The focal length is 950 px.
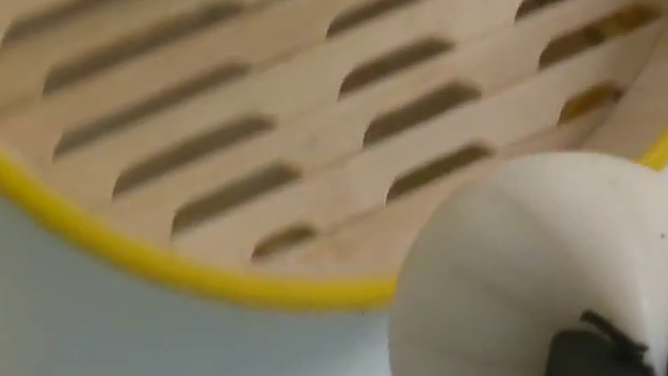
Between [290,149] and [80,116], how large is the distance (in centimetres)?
5.1

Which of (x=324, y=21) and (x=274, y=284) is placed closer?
(x=274, y=284)

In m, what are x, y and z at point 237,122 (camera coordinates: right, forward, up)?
(-0.024, 0.232, 0.016)

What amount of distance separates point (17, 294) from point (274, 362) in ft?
0.240

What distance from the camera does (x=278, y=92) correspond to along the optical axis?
0.232 metres

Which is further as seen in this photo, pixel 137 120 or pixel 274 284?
pixel 137 120

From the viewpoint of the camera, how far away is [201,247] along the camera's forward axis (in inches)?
8.82

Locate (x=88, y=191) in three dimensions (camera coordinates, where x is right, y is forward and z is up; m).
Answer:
(-0.058, 0.221, -0.001)

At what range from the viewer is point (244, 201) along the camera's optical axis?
0.230m

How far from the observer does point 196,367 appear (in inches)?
10.28

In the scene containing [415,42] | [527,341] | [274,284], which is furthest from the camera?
[415,42]

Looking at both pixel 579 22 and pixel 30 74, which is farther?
pixel 579 22

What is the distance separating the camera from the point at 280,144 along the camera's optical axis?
232mm

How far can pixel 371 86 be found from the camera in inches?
9.31

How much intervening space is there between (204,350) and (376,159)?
0.075 m

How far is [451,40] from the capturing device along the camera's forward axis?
24.2 cm

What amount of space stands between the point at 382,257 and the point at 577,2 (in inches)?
3.32

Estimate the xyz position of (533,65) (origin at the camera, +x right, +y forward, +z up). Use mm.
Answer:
(50, 244, 31)

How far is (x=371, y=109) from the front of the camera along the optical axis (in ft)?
0.775

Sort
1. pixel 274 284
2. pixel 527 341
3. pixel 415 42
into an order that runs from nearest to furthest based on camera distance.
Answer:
pixel 527 341 < pixel 274 284 < pixel 415 42

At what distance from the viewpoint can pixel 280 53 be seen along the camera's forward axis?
0.762 feet

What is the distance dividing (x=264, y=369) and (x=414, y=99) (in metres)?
0.087
